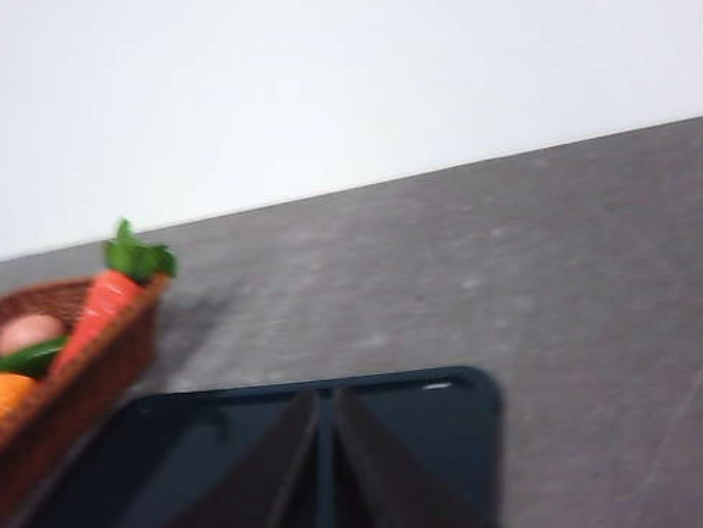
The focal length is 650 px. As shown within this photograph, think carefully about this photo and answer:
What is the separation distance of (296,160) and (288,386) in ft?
1.272

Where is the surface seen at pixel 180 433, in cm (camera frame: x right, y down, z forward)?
(-10.9, 10.8, 41.2)

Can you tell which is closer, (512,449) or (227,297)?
(512,449)

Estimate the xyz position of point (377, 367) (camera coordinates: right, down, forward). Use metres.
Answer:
(0.016, 0.066, 0.415)

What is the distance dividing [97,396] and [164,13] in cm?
44.4

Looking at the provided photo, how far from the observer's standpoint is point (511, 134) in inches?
27.00

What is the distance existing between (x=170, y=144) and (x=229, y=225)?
0.122 metres

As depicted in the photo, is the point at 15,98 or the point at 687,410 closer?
the point at 687,410

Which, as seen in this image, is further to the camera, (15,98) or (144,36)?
(15,98)

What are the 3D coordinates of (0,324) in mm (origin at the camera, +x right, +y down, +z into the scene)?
(-301, 52, 547)

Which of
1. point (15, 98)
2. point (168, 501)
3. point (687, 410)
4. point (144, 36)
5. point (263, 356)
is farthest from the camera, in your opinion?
point (15, 98)

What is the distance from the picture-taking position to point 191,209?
32.14 inches

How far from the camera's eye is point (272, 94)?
718 millimetres

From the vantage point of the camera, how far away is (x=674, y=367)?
340mm

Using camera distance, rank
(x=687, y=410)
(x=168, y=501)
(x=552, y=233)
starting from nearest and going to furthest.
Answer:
(x=687, y=410) → (x=168, y=501) → (x=552, y=233)

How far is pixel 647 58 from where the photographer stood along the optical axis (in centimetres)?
62.3

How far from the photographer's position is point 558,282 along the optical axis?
443 millimetres

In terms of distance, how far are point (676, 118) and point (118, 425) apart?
574mm

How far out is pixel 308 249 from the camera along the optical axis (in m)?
0.633

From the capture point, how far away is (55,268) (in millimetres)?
830

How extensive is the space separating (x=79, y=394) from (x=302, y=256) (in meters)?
0.251

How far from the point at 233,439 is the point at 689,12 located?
54.3 cm

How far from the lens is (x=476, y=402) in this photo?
1.166 feet
